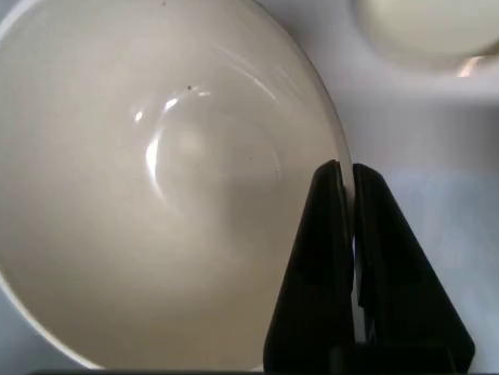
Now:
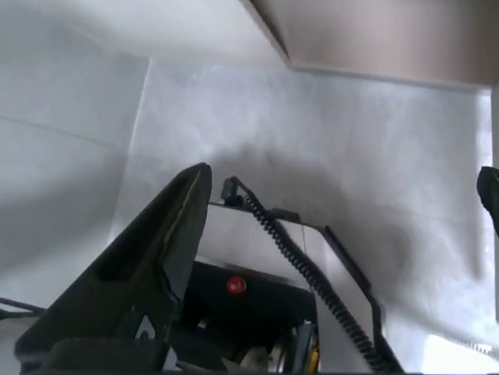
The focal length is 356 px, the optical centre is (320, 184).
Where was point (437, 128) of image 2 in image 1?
[486, 217]
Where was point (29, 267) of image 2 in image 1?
out of view
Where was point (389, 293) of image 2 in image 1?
out of view
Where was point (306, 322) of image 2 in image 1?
out of view
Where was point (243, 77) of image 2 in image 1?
hidden
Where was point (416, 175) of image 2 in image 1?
[468, 276]
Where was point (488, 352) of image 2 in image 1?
out of view
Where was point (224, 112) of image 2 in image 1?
hidden
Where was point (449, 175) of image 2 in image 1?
out of view
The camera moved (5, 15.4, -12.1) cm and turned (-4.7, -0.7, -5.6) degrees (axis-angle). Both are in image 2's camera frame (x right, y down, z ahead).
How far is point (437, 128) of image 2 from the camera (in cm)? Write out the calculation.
Same point in image 1: (486, 217)
Lens distortion: small
Corrected for the turn = (486, 217) rotated by (4.7, 0.7, 5.6) degrees = (488, 204)
Disparity in y = 204 - 128 = 76 px
Pixels from centre = 204 - 184 = 20 px
Depth = (focal length * move down - pixels from centre * move ahead) / disparity = (356 * 15.4 - 20 * (-12.1)) / 76 = (5482.4 - (-242)) / 76 = 5724.4 / 76 = 75.3 cm
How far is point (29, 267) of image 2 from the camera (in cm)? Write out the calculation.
Same point in image 1: out of view, so can't triangulate
Estimated depth: about 72.8 cm
